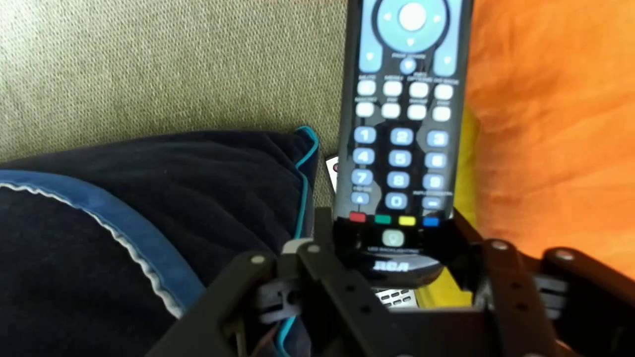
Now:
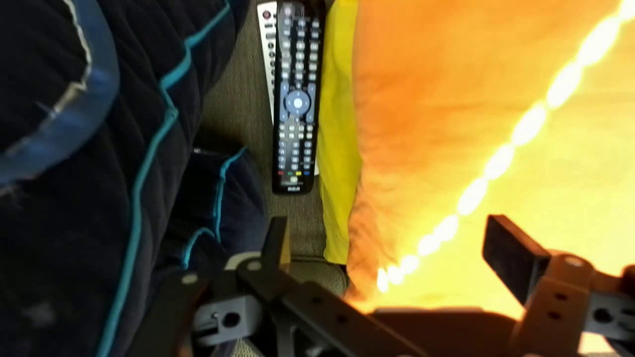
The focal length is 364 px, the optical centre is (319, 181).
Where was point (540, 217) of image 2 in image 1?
out of view
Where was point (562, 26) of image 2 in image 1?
out of view
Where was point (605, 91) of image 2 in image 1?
out of view
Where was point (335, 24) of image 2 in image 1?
hidden
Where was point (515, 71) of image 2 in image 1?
out of view
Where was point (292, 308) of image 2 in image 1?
on the gripper
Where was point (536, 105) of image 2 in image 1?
out of view
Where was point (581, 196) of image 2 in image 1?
out of view
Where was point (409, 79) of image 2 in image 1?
hidden
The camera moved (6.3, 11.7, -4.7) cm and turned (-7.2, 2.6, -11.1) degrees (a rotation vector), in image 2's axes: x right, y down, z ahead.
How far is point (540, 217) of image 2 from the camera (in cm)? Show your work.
In image 1: out of view, so can't triangulate
Estimated depth ~ 23.8 cm
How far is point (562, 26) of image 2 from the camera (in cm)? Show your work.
In image 1: out of view, so can't triangulate
Estimated depth ~ 19.8 cm
